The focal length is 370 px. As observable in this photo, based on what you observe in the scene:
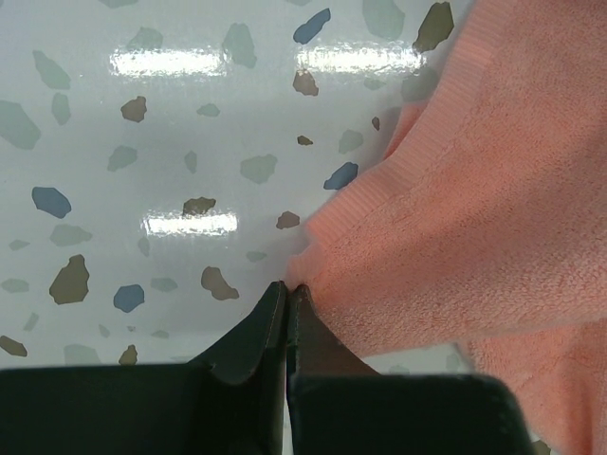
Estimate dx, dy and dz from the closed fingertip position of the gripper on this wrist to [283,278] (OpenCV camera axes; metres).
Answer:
(-0.004, -0.003, 0.018)

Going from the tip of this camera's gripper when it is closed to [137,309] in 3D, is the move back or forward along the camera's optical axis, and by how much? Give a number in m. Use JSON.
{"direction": "forward", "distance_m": 0.019}

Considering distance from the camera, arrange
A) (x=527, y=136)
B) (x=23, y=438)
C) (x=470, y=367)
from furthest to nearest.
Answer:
(x=470, y=367)
(x=527, y=136)
(x=23, y=438)

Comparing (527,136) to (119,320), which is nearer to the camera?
(527,136)

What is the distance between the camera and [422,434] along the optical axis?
0.099 ft

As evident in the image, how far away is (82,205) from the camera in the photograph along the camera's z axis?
152mm

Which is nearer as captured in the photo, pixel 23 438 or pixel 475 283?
pixel 23 438

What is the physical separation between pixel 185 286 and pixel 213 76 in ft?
0.29

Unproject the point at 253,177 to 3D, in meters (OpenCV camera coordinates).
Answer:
(-0.023, -0.022, 0.152)

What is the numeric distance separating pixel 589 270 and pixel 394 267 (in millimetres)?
63

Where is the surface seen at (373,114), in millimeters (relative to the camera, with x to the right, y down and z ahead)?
(25, -46, 147)

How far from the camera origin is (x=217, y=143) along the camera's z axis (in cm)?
14.7

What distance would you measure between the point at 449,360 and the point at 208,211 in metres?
0.14

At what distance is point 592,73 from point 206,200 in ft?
0.50

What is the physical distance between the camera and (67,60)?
13.6 cm

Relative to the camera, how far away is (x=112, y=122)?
0.469 ft

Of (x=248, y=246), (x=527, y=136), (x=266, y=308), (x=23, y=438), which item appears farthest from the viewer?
(x=248, y=246)

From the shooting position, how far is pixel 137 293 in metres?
0.17

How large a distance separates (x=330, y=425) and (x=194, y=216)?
0.14 meters

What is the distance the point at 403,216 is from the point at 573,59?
8.2cm

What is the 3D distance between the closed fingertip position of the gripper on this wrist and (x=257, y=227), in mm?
31

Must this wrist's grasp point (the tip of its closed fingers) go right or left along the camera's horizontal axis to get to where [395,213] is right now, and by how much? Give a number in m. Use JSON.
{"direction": "right", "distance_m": 0.042}

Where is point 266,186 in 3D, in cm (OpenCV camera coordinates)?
(-1.8, -1.8, 15.3)

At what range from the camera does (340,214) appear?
150 mm

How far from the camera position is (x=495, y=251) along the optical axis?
0.13 m

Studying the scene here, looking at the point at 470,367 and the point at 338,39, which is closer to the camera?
the point at 338,39

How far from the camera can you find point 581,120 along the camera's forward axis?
134mm
